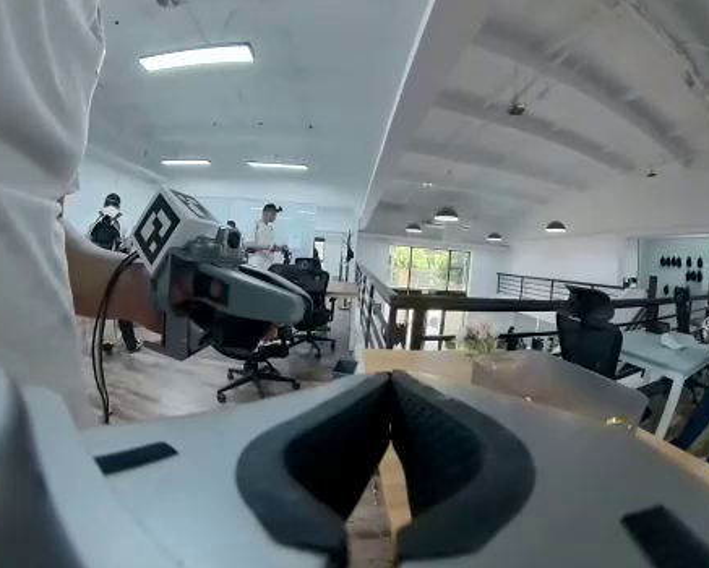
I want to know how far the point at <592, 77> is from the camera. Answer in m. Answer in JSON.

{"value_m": 1.434}

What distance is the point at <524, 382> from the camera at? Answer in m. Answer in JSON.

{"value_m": 0.588}

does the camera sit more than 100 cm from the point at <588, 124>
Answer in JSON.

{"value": true}

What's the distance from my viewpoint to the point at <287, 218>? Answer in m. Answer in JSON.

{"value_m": 5.659}

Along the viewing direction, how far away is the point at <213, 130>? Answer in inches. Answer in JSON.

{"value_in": 174.4}

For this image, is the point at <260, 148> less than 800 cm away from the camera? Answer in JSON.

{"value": true}

